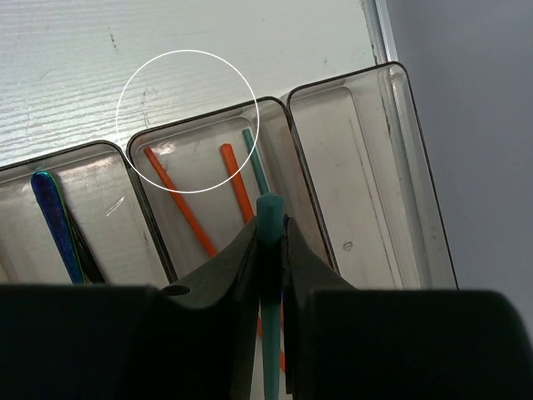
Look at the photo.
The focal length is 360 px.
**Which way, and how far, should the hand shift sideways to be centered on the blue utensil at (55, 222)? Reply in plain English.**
Probably 0.120 meters to the left.

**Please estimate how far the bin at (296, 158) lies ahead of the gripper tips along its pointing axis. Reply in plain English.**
Approx. 0.089 meters.

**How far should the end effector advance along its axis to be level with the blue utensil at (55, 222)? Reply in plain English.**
Looks like 0.024 meters.

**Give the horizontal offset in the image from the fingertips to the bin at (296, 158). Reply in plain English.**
For the bin at (296, 158): 0.012 meters to the right.

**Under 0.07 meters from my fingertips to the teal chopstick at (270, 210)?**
Yes

